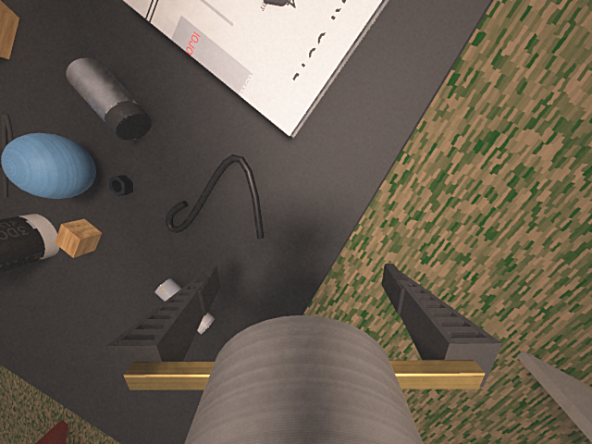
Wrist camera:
the ball at (48, 166)–the block at (78, 238) distance (millimetres): 88
farther from camera (the battery at (108, 98) vs the block at (78, 238)): block
the nut at (117, 185) observed depth (millimetres): 241
